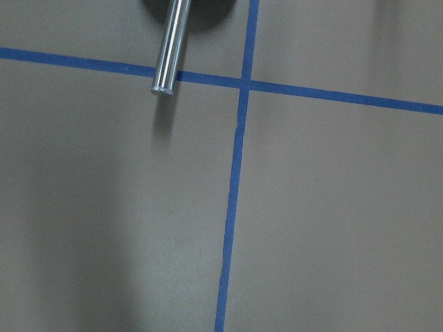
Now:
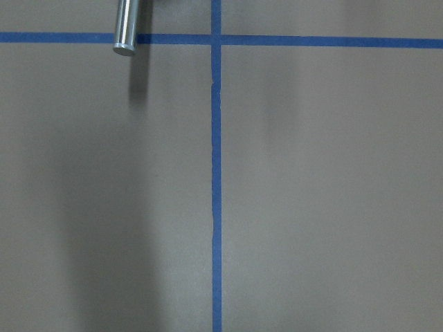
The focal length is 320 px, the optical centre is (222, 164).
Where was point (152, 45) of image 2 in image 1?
[182, 83]
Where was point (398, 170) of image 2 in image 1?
[399, 225]
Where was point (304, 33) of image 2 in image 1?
[329, 88]
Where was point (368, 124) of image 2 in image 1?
[377, 180]
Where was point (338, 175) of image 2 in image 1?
[345, 225]
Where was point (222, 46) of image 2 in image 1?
[250, 91]
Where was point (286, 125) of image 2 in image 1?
[303, 173]
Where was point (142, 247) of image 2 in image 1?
[149, 282]
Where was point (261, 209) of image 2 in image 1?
[270, 252]
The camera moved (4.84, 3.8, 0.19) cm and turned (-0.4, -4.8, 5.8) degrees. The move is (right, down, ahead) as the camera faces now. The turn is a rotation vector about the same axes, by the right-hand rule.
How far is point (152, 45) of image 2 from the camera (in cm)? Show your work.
In image 1: (182, 83)
Lens distortion: small
Corrected for the turn = (182, 83) rotated by (0.4, 4.8, -5.8) degrees = (201, 84)
Shift in x = 201 - 152 = 49 px
Pixels from centre = 201 - 222 = -21 px
Depth = (focal length * move right - pixels from centre * move ahead) / shift = (320 * 4.84 - (-21) * 0.19) / 49 = (1548.8 - (-3.99)) / 49 = 1552.79 / 49 = 31.7 cm
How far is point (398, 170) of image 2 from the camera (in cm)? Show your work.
In image 1: (399, 225)
Lens distortion: small
Corrected for the turn = (399, 225) rotated by (0.4, 4.8, -5.8) degrees = (441, 205)
Shift in x = 441 - 398 = 43 px
Pixels from centre = 441 - 222 = 219 px
Depth = (focal length * move right - pixels from centre * move ahead) / shift = (320 * 4.84 - 219 * 0.19) / 43 = (1548.8 - 41.61) / 43 = 1507.19 / 43 = 35.1 cm
